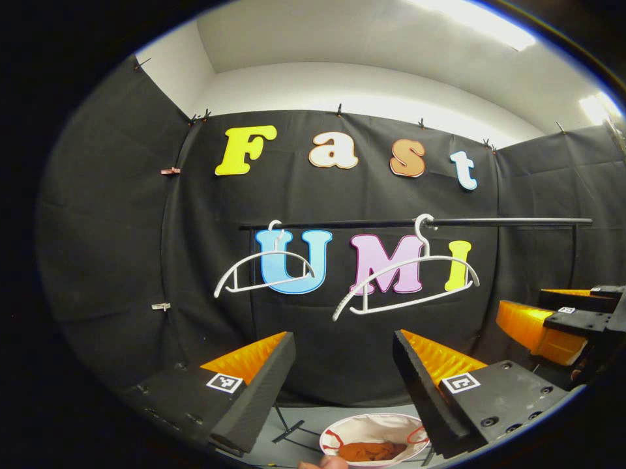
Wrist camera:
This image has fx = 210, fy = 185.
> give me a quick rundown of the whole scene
Black curtains cover the walls, with colorful letters spelling Fast UMI on the back one and a rod with white hangers in front of it. Orange and black gripper jaws with square markers reach in from the bottom, and another similar gripper is at the right edge. A white container with something reddish-brown inside sits on the floor below.
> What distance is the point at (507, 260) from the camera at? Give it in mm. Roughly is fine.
That's 845 mm.
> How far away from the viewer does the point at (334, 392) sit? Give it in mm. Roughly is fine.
Roughly 827 mm from the viewpoint.
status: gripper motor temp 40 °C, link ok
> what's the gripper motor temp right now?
The gripper motor is at 40 °C.
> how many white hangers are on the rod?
Two hangers
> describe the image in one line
A fisheye wrist view shows black and orange gripper jaws facing a rod with white hangers, in front of a black curtain with colorful letters on it.
